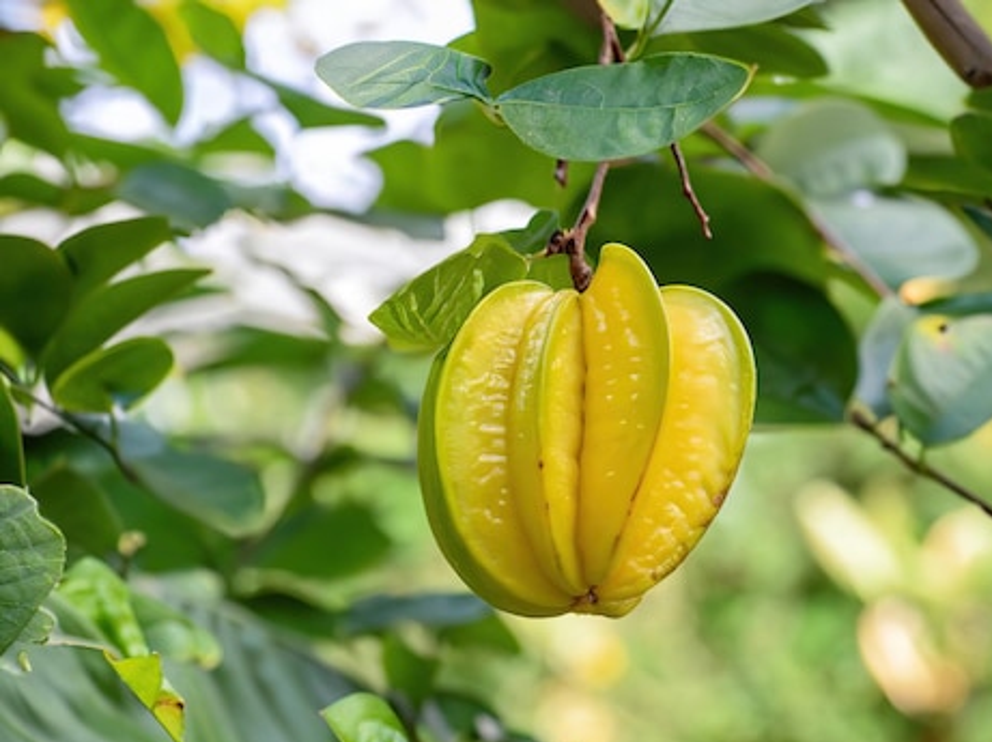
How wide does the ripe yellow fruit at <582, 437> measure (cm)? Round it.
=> Looks like 8 cm.
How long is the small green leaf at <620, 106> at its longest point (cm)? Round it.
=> It measures roughly 6 cm.
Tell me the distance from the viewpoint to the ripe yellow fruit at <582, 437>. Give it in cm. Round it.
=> Close to 54 cm.
